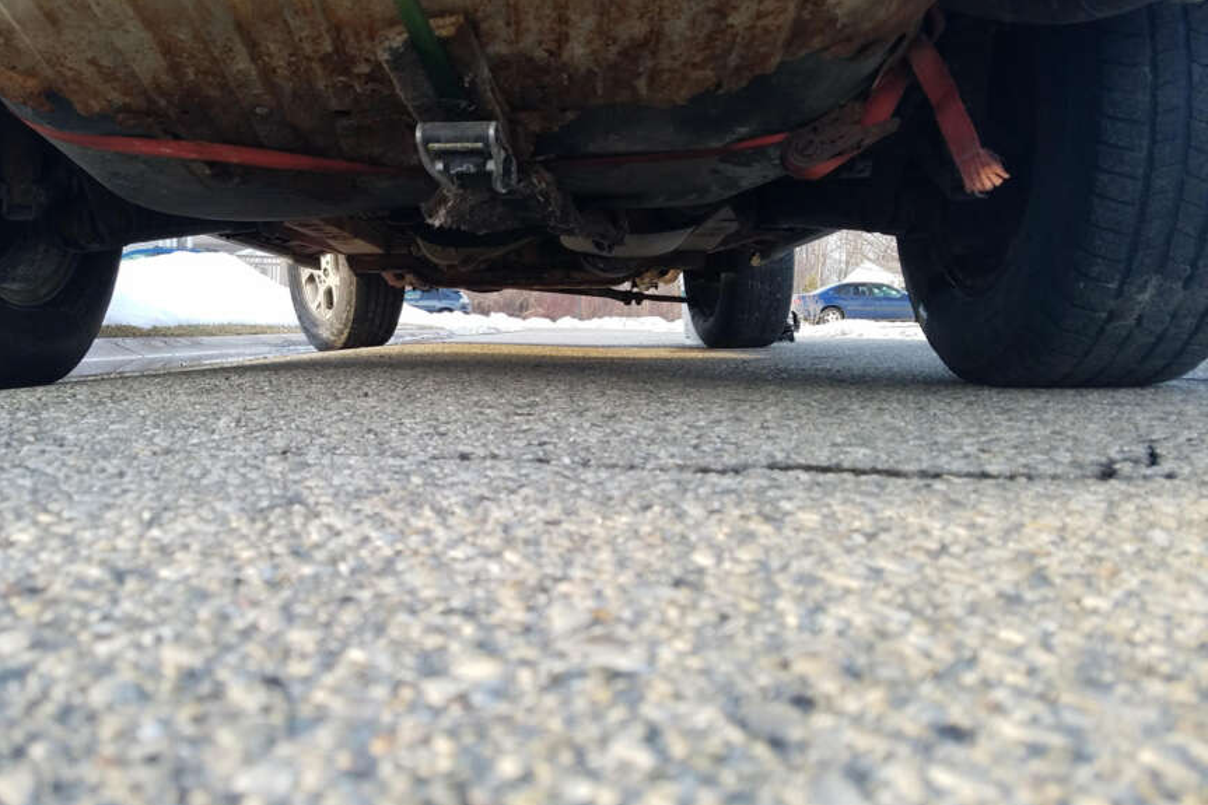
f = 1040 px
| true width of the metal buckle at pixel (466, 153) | 65mm |
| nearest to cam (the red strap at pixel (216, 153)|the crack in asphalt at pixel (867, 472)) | The crack in asphalt |
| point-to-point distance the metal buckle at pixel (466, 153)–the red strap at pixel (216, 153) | 283mm |
